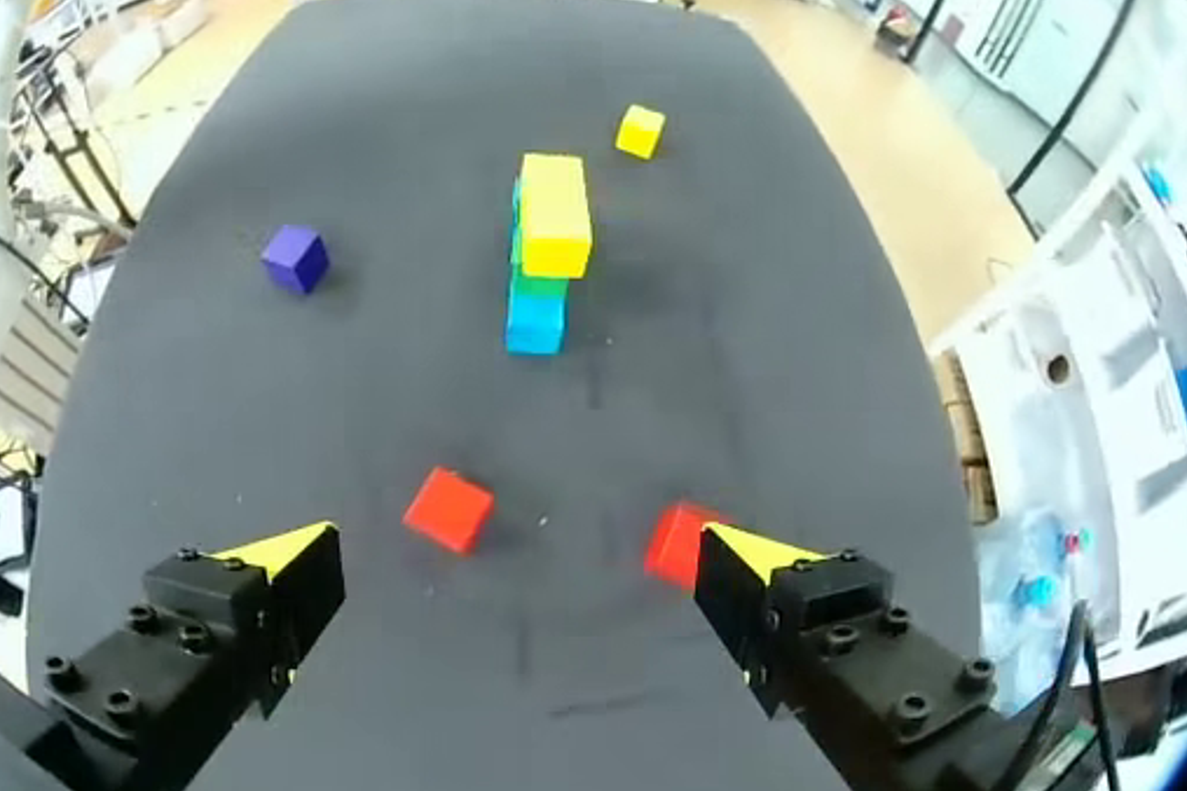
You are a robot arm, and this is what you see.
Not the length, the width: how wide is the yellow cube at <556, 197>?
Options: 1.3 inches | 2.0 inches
1.3 inches
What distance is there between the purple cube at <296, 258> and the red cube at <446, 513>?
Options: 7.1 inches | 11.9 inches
7.1 inches
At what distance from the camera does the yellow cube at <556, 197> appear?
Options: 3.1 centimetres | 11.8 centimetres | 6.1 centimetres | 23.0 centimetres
23.0 centimetres
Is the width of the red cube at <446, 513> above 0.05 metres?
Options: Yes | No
No
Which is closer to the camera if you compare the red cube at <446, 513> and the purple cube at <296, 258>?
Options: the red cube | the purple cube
the red cube
